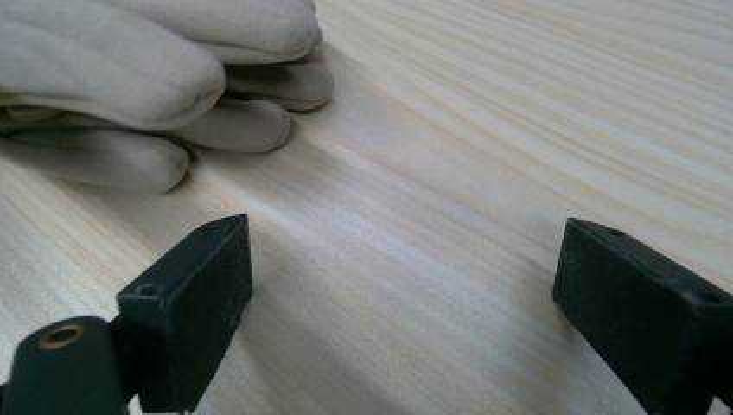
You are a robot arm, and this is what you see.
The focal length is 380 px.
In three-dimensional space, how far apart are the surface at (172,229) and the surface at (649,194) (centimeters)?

15.0 cm

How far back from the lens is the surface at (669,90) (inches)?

5.5 in

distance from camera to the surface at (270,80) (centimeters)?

12.5 cm

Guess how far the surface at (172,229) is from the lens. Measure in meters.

0.113 m

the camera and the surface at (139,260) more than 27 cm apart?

nope

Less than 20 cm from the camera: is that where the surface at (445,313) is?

yep

